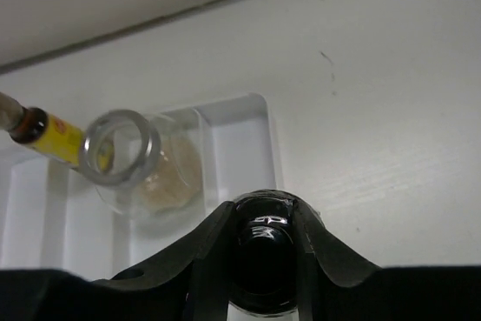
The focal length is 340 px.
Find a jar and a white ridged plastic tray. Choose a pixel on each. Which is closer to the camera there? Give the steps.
Jar: at (152, 177), depth ~ 30.1 cm
White ridged plastic tray: at (56, 224), depth ~ 38.1 cm
Depths: 30.1 < 38.1
Closer to the camera: jar
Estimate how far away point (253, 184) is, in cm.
36.5
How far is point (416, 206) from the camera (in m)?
0.335
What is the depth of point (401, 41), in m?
0.396
